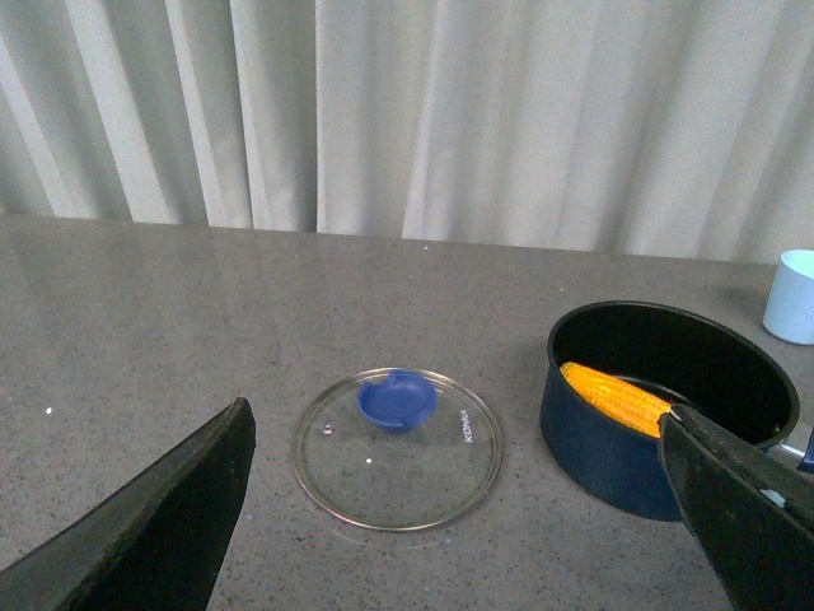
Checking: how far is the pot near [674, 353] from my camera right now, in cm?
44.8
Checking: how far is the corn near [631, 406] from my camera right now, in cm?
35.5
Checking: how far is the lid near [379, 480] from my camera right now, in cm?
38.3
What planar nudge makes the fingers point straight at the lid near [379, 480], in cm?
2.9 left, then 23.2 down
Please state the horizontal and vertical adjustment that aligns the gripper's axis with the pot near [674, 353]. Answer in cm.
23.0 right, then 18.5 down
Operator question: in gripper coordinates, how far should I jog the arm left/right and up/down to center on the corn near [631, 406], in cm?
15.0 right, then 16.5 down
